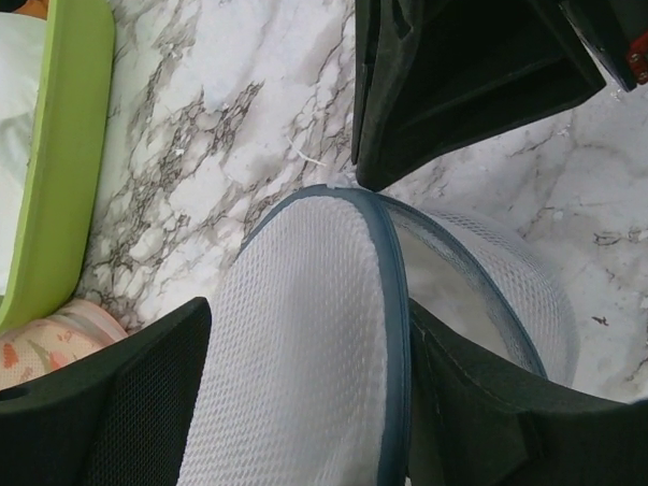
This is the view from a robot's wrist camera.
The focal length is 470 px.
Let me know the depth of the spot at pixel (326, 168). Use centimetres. Approx. 33.9 centimetres.
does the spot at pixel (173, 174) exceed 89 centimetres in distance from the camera No.
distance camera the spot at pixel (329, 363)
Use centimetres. Approx. 13.2 centimetres.
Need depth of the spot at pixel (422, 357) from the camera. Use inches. Approx. 4.2 inches.
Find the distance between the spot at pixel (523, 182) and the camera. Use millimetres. Approx. 288 millimetres.
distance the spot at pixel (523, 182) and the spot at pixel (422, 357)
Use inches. Approx. 8.6 inches.
